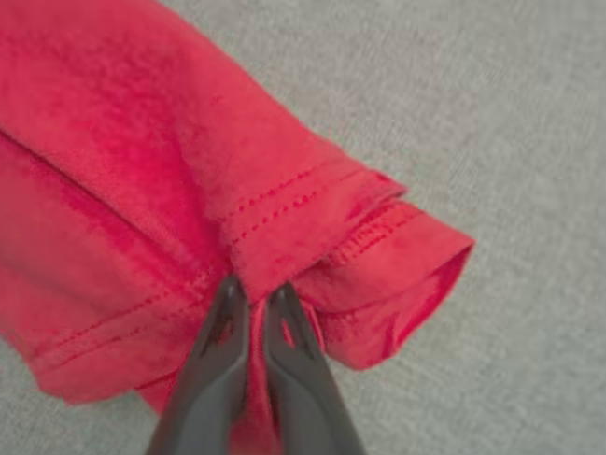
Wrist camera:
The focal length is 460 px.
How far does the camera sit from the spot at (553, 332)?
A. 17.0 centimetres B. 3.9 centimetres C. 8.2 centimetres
A

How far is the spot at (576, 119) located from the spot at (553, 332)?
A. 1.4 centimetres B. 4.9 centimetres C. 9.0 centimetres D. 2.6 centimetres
C

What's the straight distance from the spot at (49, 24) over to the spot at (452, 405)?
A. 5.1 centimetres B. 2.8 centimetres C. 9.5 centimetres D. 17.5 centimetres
D

